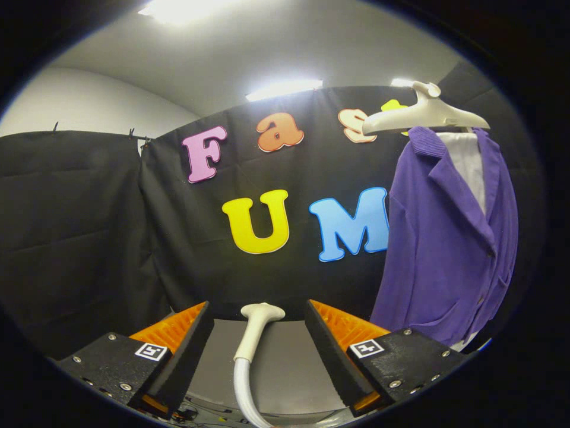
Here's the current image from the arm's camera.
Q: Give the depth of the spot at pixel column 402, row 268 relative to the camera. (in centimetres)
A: 29.5 centimetres
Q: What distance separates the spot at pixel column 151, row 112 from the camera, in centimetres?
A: 133.2 centimetres
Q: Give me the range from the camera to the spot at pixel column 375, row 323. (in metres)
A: 0.325 metres
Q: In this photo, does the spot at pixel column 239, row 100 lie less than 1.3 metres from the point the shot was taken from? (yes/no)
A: no
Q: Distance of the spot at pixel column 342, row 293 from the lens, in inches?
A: 32.7 inches
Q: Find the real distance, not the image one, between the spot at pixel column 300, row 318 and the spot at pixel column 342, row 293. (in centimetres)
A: 25.8 centimetres
